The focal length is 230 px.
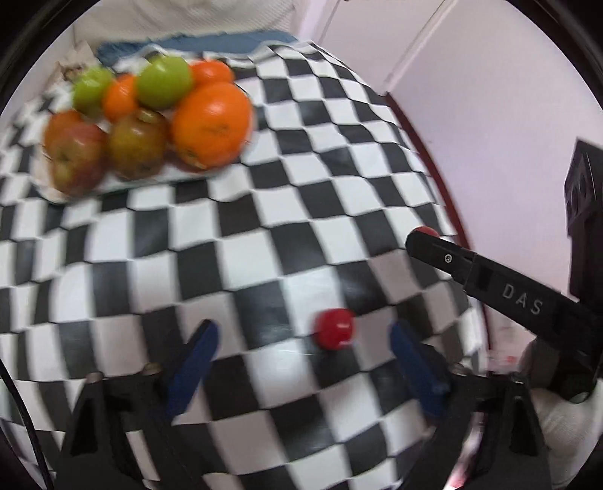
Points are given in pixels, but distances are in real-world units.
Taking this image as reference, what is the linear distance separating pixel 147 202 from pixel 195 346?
0.150 metres

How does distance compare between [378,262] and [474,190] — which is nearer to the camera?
[378,262]

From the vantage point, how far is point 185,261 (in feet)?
0.533

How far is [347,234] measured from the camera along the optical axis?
0.653 feet

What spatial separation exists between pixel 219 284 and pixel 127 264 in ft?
0.262

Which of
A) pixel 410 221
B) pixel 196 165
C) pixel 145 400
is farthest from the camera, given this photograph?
pixel 410 221

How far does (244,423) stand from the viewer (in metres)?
0.122

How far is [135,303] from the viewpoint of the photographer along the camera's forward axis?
137 millimetres

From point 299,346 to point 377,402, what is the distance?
0.265 feet

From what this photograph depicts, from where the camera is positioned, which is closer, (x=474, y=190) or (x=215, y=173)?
(x=215, y=173)

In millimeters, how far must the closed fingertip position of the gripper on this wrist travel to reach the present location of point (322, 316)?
35

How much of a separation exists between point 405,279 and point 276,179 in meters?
0.152

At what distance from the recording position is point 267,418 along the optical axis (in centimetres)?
12.8

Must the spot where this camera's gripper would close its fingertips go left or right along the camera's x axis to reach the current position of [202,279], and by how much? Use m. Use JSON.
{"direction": "left", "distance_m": 0.073}

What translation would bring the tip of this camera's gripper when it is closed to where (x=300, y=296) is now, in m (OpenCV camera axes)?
(-0.001, -0.004, 0.037)

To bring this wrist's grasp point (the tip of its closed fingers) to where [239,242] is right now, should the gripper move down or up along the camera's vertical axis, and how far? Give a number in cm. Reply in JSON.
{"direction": "up", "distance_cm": 4.4}

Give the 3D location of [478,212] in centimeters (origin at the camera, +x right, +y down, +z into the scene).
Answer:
(120.9, -29.4, 123.1)

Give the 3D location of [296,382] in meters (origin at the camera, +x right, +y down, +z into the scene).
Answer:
(-0.004, 0.088, 0.144)

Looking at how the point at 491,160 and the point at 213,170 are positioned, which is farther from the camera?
the point at 491,160

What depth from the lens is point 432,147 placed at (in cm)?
147.7

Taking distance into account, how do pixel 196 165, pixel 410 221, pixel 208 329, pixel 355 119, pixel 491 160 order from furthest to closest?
pixel 491 160 > pixel 355 119 > pixel 410 221 > pixel 196 165 > pixel 208 329

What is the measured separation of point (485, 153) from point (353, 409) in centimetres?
168.0

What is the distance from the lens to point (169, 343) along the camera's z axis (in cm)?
13.5

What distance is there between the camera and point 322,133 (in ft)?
0.805

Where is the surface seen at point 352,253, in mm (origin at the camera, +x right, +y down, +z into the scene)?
(42, -2, 192)

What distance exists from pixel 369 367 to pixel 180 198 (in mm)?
214

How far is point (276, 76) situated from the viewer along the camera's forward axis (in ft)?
0.776
